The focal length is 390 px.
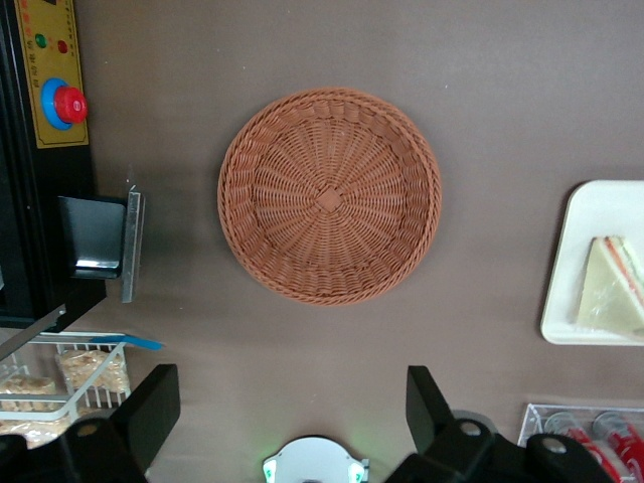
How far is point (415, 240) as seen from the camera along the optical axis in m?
0.54

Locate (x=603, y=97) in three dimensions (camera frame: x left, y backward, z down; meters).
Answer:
(-0.367, -0.511, -0.197)

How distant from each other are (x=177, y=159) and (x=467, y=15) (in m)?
0.43

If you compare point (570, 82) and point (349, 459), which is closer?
point (570, 82)

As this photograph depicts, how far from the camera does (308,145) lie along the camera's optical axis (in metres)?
0.53

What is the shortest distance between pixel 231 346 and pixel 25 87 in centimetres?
44.9

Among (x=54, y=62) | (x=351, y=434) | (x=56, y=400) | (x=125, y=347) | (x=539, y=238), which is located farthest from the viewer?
(x=351, y=434)

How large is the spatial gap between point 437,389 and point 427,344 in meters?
0.55

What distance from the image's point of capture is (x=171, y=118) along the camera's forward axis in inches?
21.09

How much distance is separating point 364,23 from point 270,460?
0.73 m

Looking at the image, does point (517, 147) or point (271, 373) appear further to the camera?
point (271, 373)

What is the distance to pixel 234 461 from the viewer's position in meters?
0.75

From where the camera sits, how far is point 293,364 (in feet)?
2.19

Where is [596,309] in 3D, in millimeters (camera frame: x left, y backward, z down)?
(-430, -613, 99)

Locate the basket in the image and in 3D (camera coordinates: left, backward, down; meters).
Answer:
(330,196), at (-0.008, -0.551, -0.070)

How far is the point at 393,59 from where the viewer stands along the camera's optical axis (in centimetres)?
50.3

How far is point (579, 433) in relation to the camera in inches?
26.41

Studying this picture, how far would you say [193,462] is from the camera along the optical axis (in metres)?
0.75
